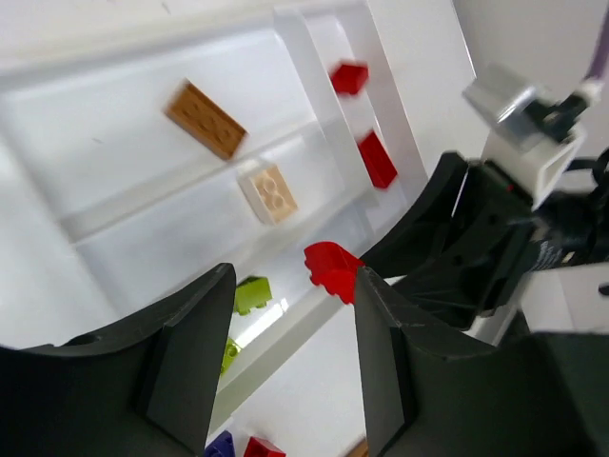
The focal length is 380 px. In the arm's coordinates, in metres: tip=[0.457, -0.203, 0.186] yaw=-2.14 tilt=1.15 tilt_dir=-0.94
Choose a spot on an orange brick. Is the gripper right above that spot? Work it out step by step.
Orange brick: pixel (206, 118)
Where the gripper would land: (157, 276)
Gap right in the image ≈ 0.028 m
Gap up in the image ≈ 0.129 m
Image right, in the arm's axes = (cos(yaw), sin(yaw)) = (cos(-2.14), sin(-2.14)) = (-0.539, -0.842)
Image up, in the arm's axes = (-sin(yaw), cos(yaw)) = (0.842, -0.539)
Move = gap right * image right + gap up * image up = 0.028 * (-0.539, -0.842) + 0.129 * (0.842, -0.539) = (0.094, -0.093) m
Target = tip + move = (0.457, -0.203) + (0.094, -0.093) = (0.551, -0.296) m
Distance to move = sqrt(0.094^2 + (-0.093)^2) = 0.132 m
Lined up (within 0.02 m)? 0.132 >= 0.02, so no
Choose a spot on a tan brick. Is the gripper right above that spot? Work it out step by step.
Tan brick: pixel (268, 193)
Where the gripper would land: (157, 276)
Gap right in the image ≈ 0.083 m
Gap up in the image ≈ 0.073 m
Image right, in the arm's axes = (cos(yaw), sin(yaw)) = (cos(-2.14), sin(-2.14)) = (-0.539, -0.842)
Image up, in the arm's axes = (-sin(yaw), cos(yaw)) = (0.842, -0.539)
Move = gap right * image right + gap up * image up = 0.083 * (-0.539, -0.842) + 0.073 * (0.842, -0.539) = (0.017, -0.109) m
Target = tip + move = (0.457, -0.203) + (0.017, -0.109) = (0.474, -0.312) m
Distance to move = sqrt(0.017^2 + (-0.109)^2) = 0.110 m
Lined up (within 0.02 m)? 0.110 >= 0.02, so no
